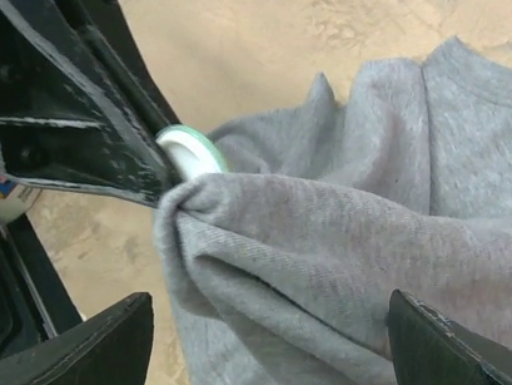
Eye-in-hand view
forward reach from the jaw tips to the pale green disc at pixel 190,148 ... 3.1 centimeters
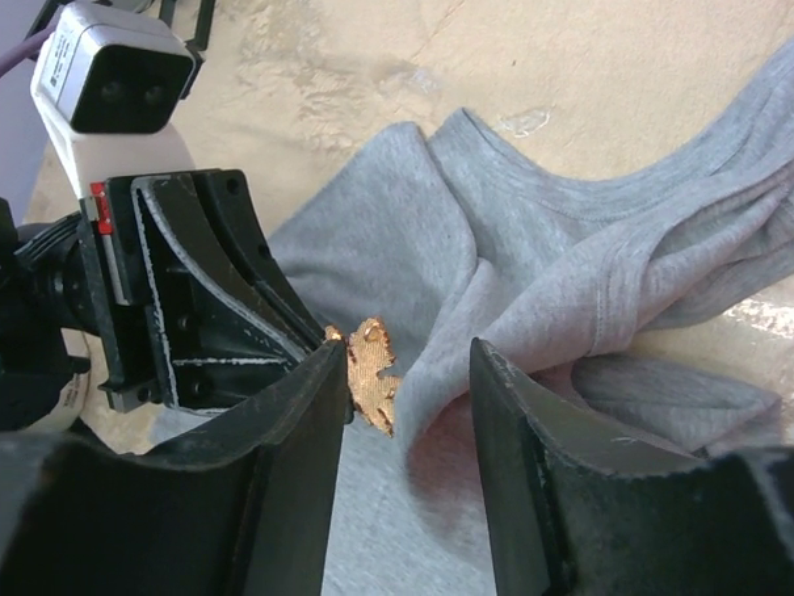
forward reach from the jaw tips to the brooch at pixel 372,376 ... 1.6 centimeters
